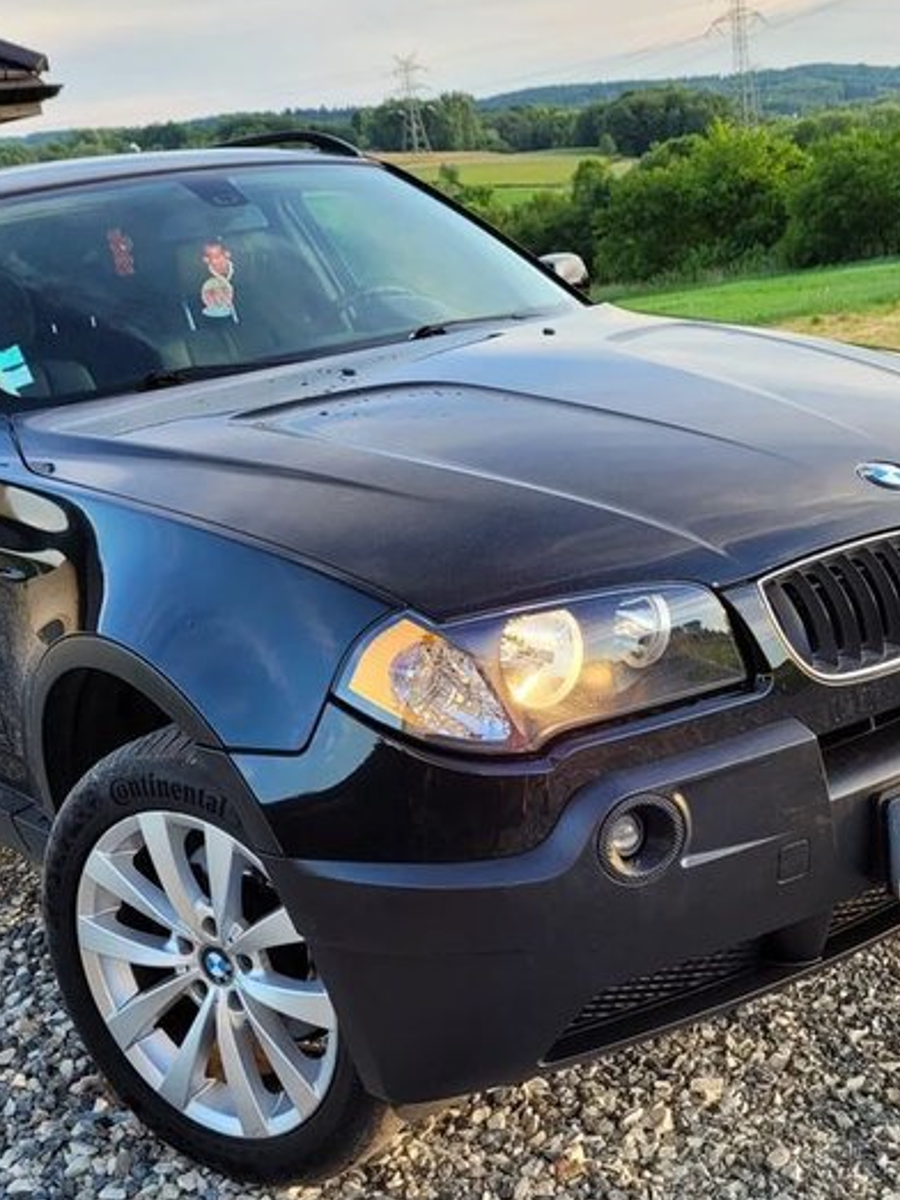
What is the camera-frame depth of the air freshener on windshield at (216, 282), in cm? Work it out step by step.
Edges: (214, 242), (219, 319)
True size across the line of sight ≈ 18.7 cm
Size in the image = √((219 − 214)² + (319 − 242)²) = 77 px
Focal length ≈ 1500 px
Distance from the camera = focal length × true size / size in the image = 1500 × 18.7 / 77 = 364.3 cm
